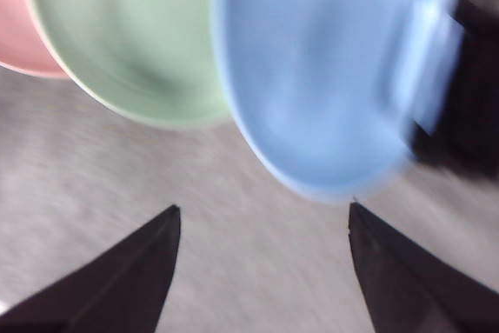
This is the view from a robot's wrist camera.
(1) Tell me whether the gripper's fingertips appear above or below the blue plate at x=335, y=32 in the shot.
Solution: Below
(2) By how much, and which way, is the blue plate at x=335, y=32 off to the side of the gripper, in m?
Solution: Right by 0.048 meters
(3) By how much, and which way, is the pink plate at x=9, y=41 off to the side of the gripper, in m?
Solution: Left by 0.220 meters
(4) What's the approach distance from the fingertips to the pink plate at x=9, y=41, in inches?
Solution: ~9.5 inches
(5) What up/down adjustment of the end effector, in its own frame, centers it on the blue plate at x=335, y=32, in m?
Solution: Up by 0.034 meters
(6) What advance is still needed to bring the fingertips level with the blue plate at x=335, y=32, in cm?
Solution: ~16.0 centimeters
